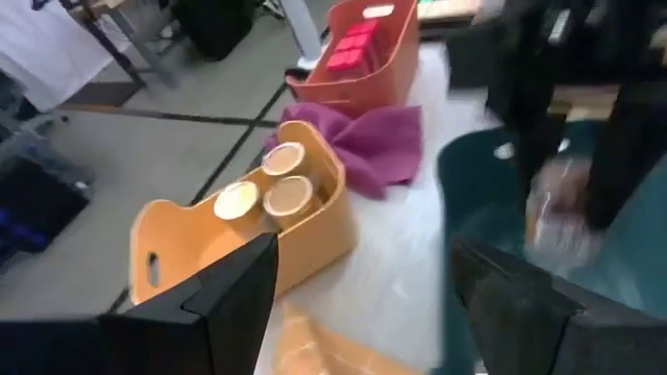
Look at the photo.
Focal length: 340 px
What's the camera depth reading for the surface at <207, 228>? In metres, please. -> 0.515 m.
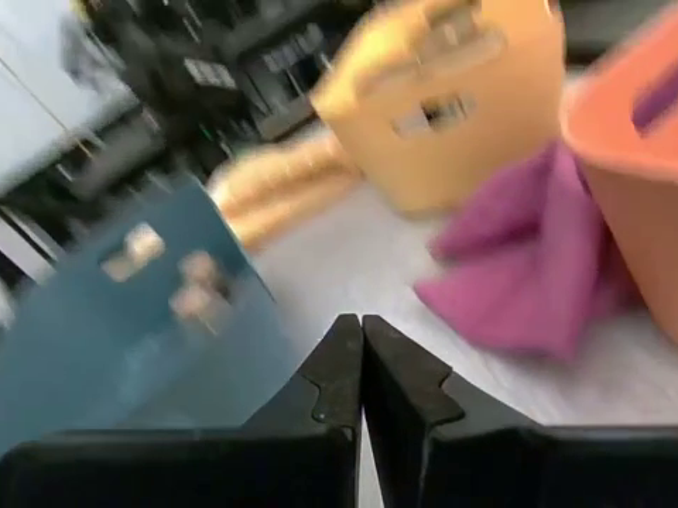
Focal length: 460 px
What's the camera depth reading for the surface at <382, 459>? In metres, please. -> 0.083 m.
